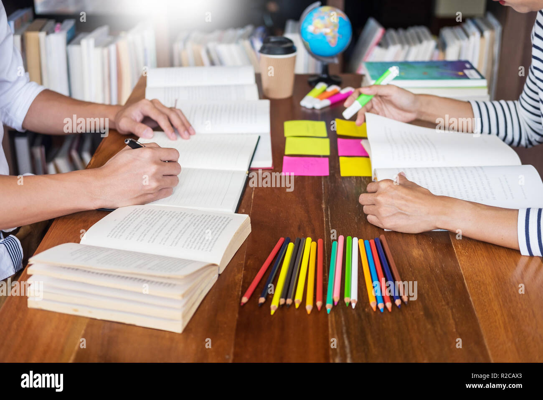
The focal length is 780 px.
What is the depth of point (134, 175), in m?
1.075
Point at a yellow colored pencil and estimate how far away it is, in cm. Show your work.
Position in the image: (281, 278)
Endpoints: (271, 314), (291, 242)
Span in the image = √((291 − 271)² + (314 − 242)²) = 75 px
Real span ≈ 8.9 cm
Distance = focal length × real span ÷ span in the image = 780 × 8.9 ÷ 75 = 92.6 cm
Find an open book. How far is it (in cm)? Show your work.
Position in the image: (138, 265)
Endpoints: (29, 293), (247, 234)
Span in the image = √((247 − 29)² + (293 − 234)²) = 226 px
Real span ≈ 26.2 cm
Distance = focal length × real span ÷ span in the image = 780 × 26.2 ÷ 226 = 90.4 cm
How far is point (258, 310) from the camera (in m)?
0.899
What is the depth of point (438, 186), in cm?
110.8
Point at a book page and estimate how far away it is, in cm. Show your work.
Position in the image: (117, 261)
Endpoints: (30, 258), (206, 264)
Span in the image = √((206 − 30)² + (264 − 258)²) = 176 px
Real span ≈ 20.4 cm
Distance = focal length × real span ÷ span in the image = 780 × 20.4 ÷ 176 = 90.4 cm
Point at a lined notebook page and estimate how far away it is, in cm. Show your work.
Position in the image: (211, 150)
Endpoints: (139, 140), (253, 152)
Span in the image = √((253 − 139)² + (152 − 140)²) = 115 px
Real span ≈ 18.2 cm
Distance = focal length × real span ÷ span in the image = 780 × 18.2 ÷ 115 = 123.4 cm
